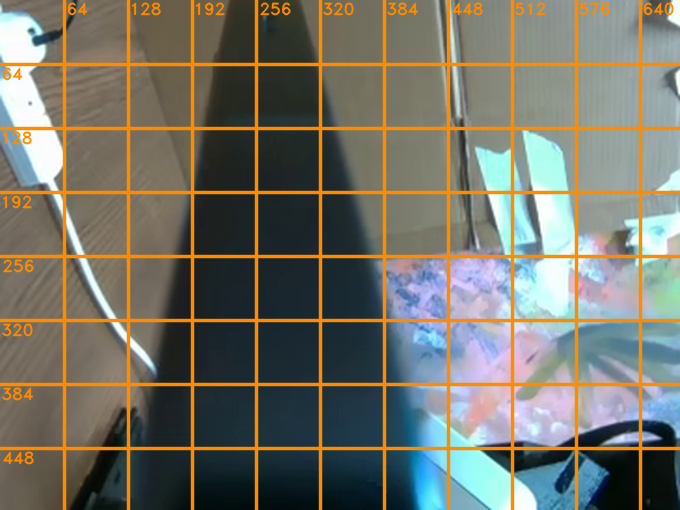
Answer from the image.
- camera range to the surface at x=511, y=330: 109.3 cm
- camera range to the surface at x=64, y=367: 58.0 cm
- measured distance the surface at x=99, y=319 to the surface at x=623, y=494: 56.6 cm
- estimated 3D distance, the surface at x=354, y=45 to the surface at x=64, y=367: 58.2 cm
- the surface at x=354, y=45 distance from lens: 86.9 cm
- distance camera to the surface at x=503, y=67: 88.0 cm
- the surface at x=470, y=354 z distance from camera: 112.7 cm
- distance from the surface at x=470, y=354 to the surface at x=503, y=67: 50.7 cm
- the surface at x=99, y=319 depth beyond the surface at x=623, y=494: 42.0 cm
